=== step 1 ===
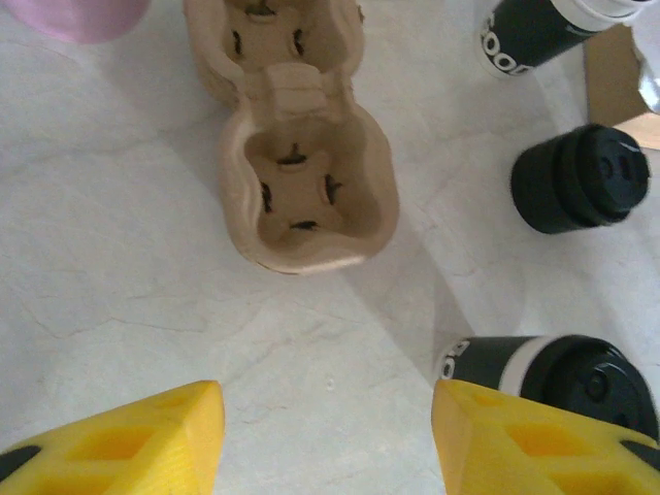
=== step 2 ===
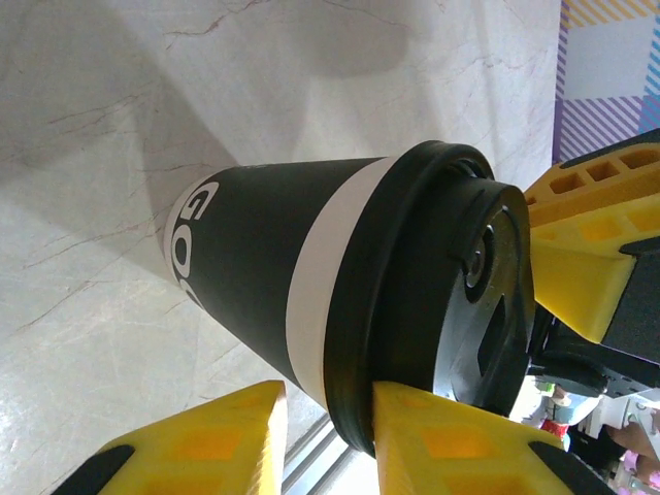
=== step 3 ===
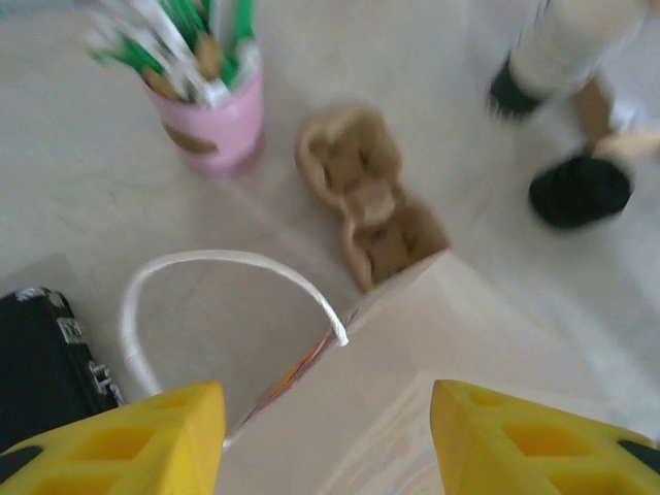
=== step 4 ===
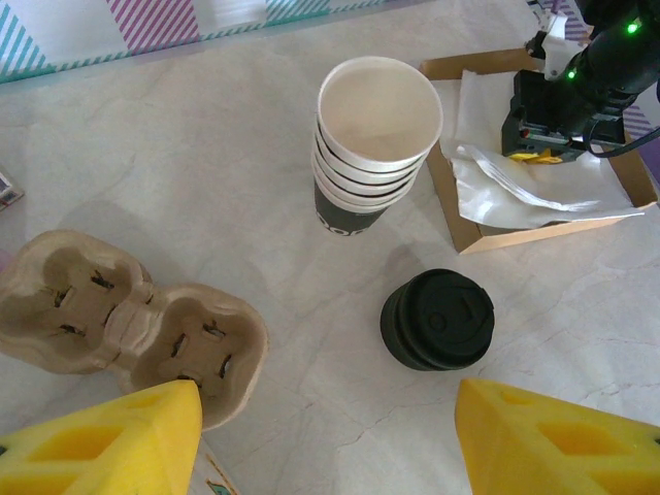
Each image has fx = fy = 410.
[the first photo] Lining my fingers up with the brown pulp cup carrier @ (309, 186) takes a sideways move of 0.4 in left.
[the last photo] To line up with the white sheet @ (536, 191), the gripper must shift right.
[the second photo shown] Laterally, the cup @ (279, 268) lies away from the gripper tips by 0.5 in left.
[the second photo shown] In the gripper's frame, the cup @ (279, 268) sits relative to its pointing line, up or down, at 0.9 in up.
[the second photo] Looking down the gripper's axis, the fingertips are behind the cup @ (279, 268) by 0.9 in.
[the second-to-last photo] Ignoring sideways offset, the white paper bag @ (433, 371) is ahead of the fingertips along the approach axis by 3.4 in.
